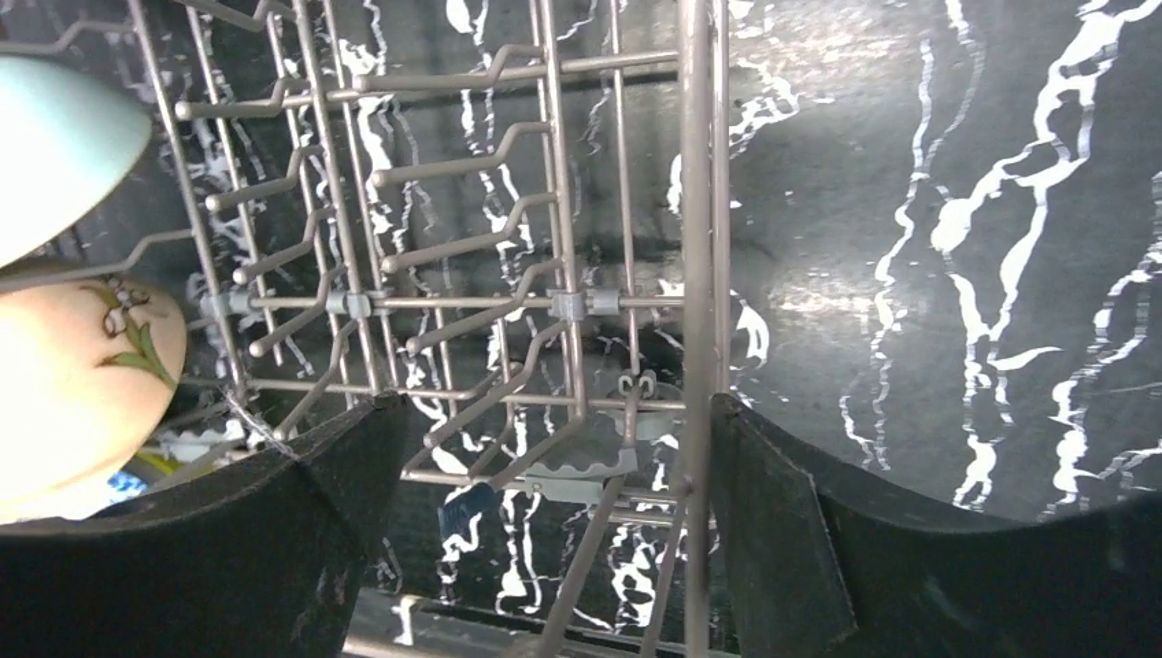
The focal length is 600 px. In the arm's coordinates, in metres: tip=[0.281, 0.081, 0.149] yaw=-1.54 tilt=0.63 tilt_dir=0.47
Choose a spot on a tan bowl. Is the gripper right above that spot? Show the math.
Tan bowl: pixel (95, 329)
Where the gripper would land: (636, 298)
Error right in the picture ≈ -0.198 m
Error up in the picture ≈ -0.006 m
Picture right, in the arm's axes = (cos(yaw), sin(yaw)) = (cos(-1.54), sin(-1.54)) = (0.031, -1.000)
Picture up, in the arm's axes = (-sin(yaw), cos(yaw)) = (1.000, 0.031)
Move = error right * picture right + error up * picture up = -0.198 * (0.031, -1.000) + (-0.006) * (1.000, 0.031) = (-0.012, 0.198) m
New position = tip + move = (0.281, 0.081) + (-0.012, 0.198) = (0.269, 0.279) m
Distance to move = sqrt((-0.012)^2 + 0.198^2) = 0.198 m
Lined up (within 0.02 m)? 0.198 >= 0.02, so no
